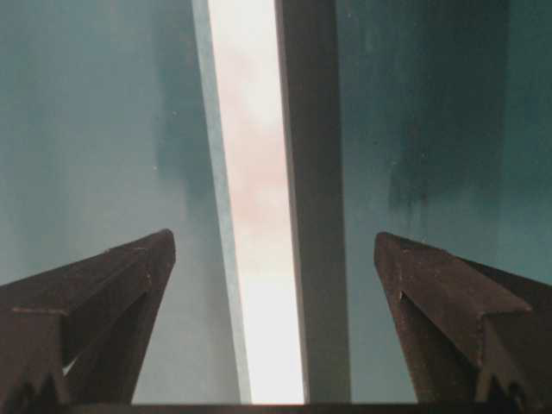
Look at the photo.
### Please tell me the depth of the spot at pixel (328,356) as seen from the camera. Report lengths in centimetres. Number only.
20.1

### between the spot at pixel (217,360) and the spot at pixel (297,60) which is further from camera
spot at pixel (217,360)

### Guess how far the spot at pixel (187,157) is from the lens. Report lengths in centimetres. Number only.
17.9

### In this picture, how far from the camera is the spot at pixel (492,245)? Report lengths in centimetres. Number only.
18.5

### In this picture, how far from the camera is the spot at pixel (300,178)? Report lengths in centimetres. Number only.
17.8

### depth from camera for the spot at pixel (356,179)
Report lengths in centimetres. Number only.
17.8

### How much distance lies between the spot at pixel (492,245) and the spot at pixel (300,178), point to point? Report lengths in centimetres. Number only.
6.8

